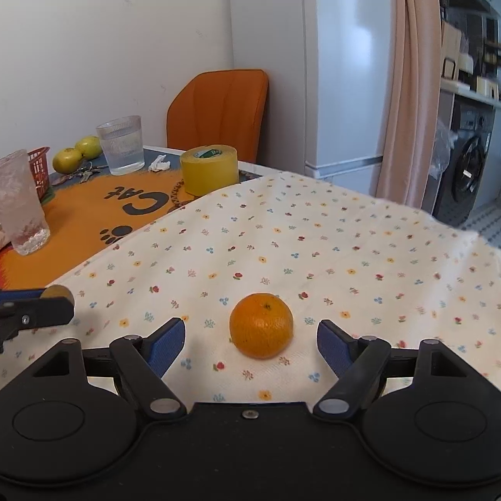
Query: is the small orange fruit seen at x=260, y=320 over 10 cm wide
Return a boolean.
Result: False
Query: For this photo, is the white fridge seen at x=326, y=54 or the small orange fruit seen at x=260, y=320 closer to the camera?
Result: It's the small orange fruit.
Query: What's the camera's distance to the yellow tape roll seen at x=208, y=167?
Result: 35.6 cm, roughly.
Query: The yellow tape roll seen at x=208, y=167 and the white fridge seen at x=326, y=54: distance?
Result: The distance is about 57.7 cm.
